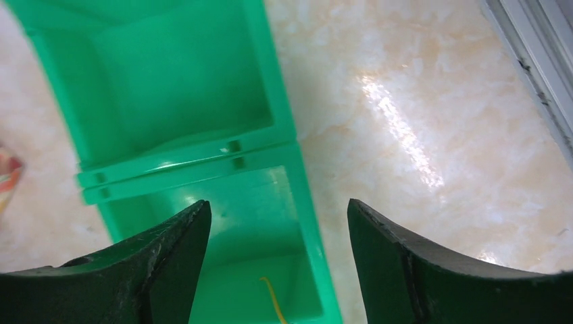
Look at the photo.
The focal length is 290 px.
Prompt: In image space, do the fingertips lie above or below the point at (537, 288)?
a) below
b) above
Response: b)

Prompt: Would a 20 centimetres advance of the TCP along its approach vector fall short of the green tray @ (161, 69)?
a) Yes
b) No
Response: b)

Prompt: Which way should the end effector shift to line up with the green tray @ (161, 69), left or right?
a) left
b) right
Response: a)

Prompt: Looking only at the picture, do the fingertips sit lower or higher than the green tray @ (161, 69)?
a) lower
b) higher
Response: a)

